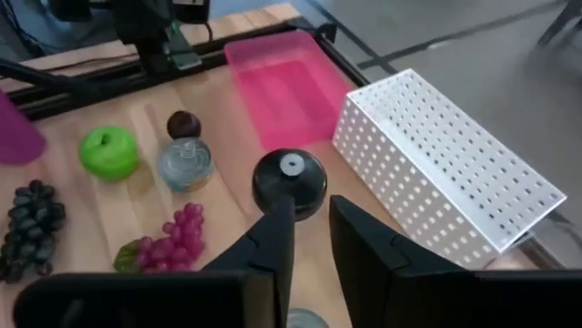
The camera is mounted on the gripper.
(1) How broad is the dark round fruit near (x=185, y=126) in centimeters? Answer in a sentence.
Solution: To fit around the dark round fruit near (x=185, y=126), the fingers should spread 5.5 cm.
(2) From where this photo was taken, how far away is the dark round fruit near (x=185, y=126) in centimeters? Answer in a sentence.
Solution: The dark round fruit near (x=185, y=126) sits 48.9 cm from the camera.
